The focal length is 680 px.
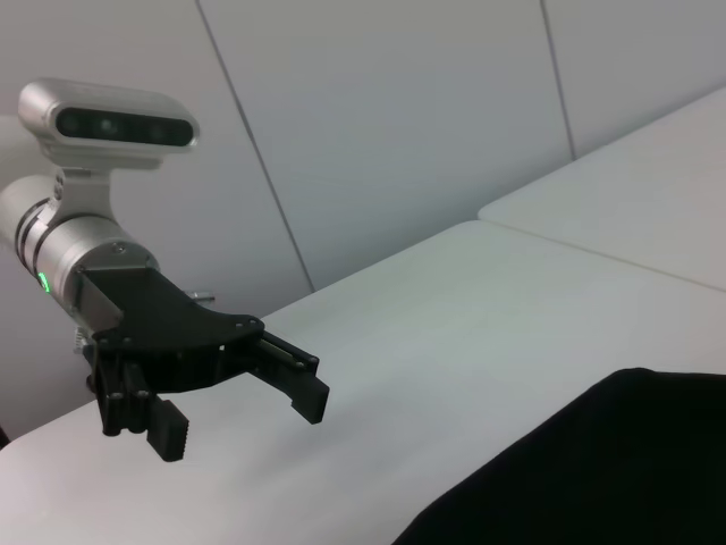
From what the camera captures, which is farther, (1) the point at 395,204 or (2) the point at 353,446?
(1) the point at 395,204

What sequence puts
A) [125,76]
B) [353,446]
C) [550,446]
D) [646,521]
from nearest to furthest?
[646,521] → [550,446] → [353,446] → [125,76]

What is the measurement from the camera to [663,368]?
47.4 cm

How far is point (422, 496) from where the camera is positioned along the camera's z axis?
17.29 inches

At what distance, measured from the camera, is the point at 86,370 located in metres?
0.803

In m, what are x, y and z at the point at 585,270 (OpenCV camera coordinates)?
(0.200, -0.004, 0.636)

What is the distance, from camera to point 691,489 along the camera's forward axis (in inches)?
14.55

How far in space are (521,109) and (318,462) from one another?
0.575m

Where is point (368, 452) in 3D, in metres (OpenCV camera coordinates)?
(-0.001, 0.129, 0.498)

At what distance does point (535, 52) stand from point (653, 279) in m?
0.410

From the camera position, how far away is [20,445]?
0.694 metres

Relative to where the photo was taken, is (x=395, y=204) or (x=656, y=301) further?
(x=395, y=204)

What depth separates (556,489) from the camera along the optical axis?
0.398m

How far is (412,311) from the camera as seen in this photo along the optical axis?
679 mm

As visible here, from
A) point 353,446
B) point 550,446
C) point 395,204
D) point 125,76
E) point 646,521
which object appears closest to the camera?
point 646,521

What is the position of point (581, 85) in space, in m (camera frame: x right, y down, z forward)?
(0.279, -0.249, 0.913)

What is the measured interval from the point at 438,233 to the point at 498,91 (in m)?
0.195

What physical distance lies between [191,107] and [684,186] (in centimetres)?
53.8

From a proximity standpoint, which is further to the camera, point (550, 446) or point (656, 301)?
point (656, 301)

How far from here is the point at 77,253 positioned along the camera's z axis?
15.86 inches

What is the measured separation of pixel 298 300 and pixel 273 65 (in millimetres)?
287

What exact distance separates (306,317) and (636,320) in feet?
1.147

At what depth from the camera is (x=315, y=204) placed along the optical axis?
2.777 feet
